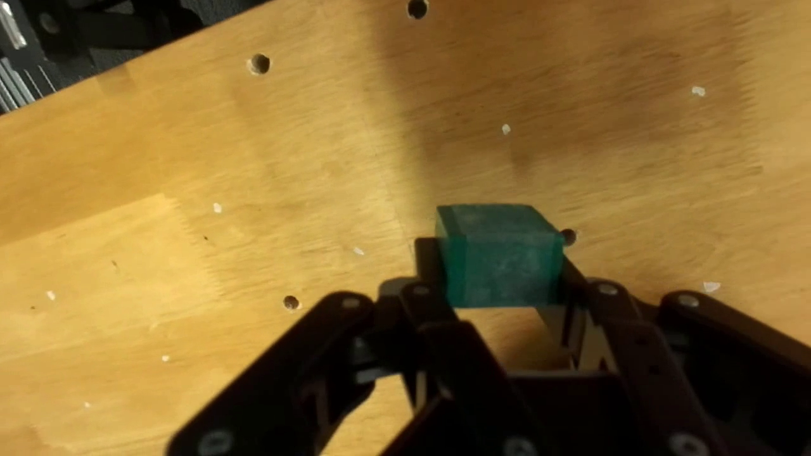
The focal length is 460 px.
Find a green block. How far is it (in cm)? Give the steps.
Location: (499, 239)
Edge pixels: (441, 256), (562, 256)
Apparent span = 562 - 441 = 121 px
Actual span ≈ 3.7 cm
Distance from the camera = focal length · actual span / apparent span = 460 · 3.7 / 121 = 14.1 cm
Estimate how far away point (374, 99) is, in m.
0.228
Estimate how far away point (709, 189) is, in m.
0.220
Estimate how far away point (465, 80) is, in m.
0.219
